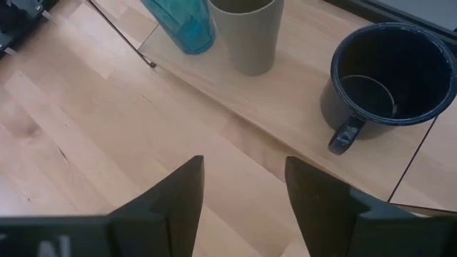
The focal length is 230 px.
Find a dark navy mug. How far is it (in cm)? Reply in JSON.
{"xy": [389, 74], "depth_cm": 27.5}
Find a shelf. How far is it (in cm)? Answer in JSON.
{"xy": [285, 101], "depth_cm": 30.9}
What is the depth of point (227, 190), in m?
0.333
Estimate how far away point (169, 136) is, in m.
0.374
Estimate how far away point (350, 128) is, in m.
0.223
